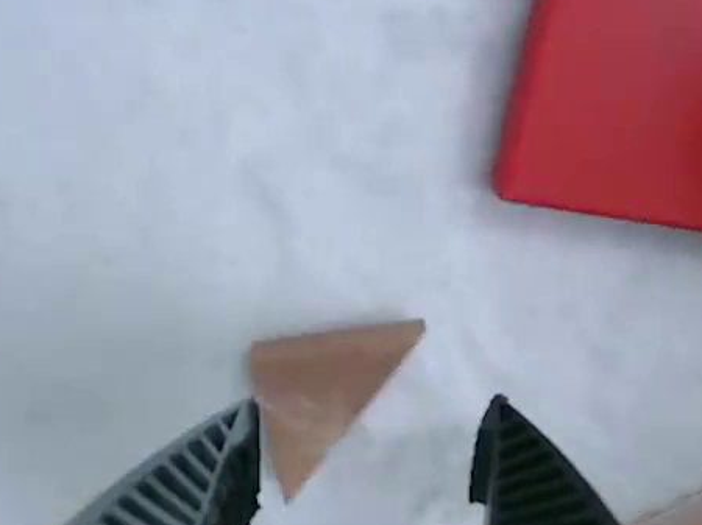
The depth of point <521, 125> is 125 mm.
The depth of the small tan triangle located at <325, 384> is 144 mm.
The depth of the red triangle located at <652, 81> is 123 mm.
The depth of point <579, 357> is 147 mm.
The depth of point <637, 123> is 126 mm.
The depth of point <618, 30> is 120 mm.
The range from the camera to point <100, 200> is 131 mm.
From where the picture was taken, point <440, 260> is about 139 mm away.
